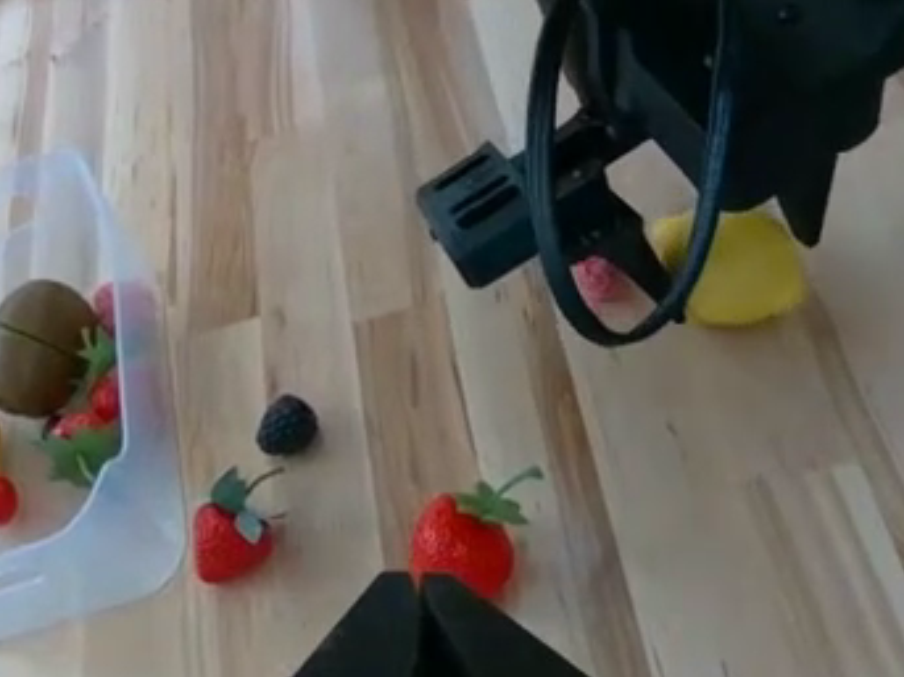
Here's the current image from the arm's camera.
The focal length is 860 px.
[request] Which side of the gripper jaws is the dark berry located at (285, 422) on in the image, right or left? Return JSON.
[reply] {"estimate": "left"}
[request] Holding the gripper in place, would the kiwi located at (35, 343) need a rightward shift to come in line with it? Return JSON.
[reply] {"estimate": true}
